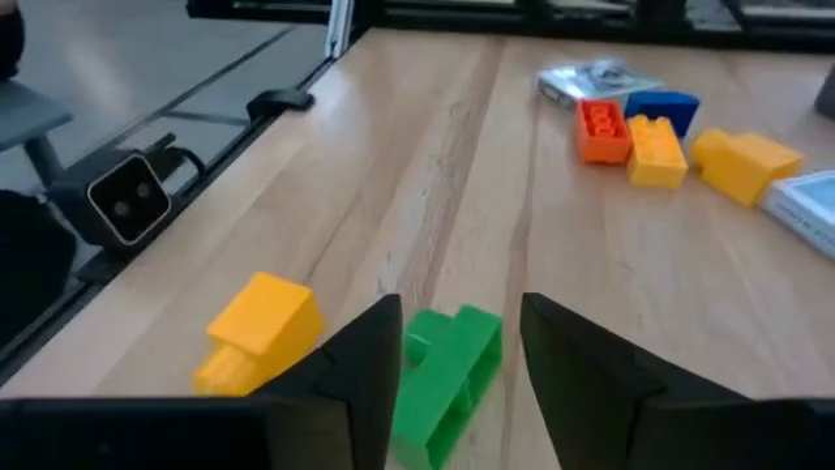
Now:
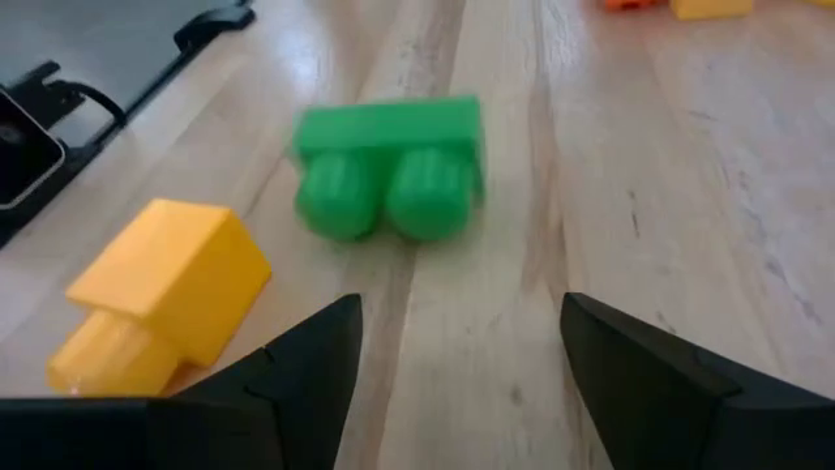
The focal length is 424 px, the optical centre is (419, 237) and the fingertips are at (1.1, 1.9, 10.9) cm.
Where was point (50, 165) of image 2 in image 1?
[160, 214]
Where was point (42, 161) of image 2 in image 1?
[156, 211]
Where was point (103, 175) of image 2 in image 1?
[192, 225]
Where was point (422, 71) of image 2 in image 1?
[441, 185]
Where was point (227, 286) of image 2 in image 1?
[299, 337]
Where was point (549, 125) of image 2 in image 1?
[524, 258]
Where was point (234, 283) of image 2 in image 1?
[303, 335]
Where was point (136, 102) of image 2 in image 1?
[215, 164]
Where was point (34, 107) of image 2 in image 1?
[157, 169]
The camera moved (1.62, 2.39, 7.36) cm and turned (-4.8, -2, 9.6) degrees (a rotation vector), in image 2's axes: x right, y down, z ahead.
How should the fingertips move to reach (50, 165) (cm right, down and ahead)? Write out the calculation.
Same point in image 1: (160, 214)
Lens distortion: small
Without the rotation = (160, 214) rotated by (4.8, 2, -9.6) degrees = (176, 221)
Disparity in x = 176 - 50 = 126 px
Pixels from centre = 176 - 419 = -243 px
Depth = (focal length * move right - pixels from centre * move ahead) / disparity = (424 * 1.62 - (-243) * 7.36) / 126 = (686.88 - (-1788.48)) / 126 = 2475.36 / 126 = 19.6 cm
Right of the camera ~ -17.3 cm
Down from the camera ~ -3.4 cm
From the fingertips = (right, down, depth) - fingertips = (-17.3, -3.4, 19.6) - (1.1, 1.9, 10.9) = (-18.4, -5.3, 8.7) cm
Would the fingertips close on that exact spot? no
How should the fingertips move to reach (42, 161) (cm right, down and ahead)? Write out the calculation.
Same point in image 1: (156, 211)
Lens distortion: small
Without the rotation = (156, 211) rotated by (4.8, 2, -9.6) degrees = (171, 219)
Disparity in x = 171 - 42 = 129 px
Pixels from centre = 171 - 419 = -248 px
Depth = (focal length * move right - pixels from centre * move ahead) / disparity = (424 * 1.62 - (-248) * 7.36) / 129 = (686.88 - (-1825.28)) / 129 = 2512.16 / 129 = 19.5 cm
Right of the camera ~ -17.6 cm
Down from the camera ~ -3.5 cm
From the fingertips = (right, down, depth) - fingertips = (-17.6, -3.5, 19.5) - (1.1, 1.9, 10.9) = (-18.7, -5.4, 8.6) cm
Would the fingertips close on that exact spot? no
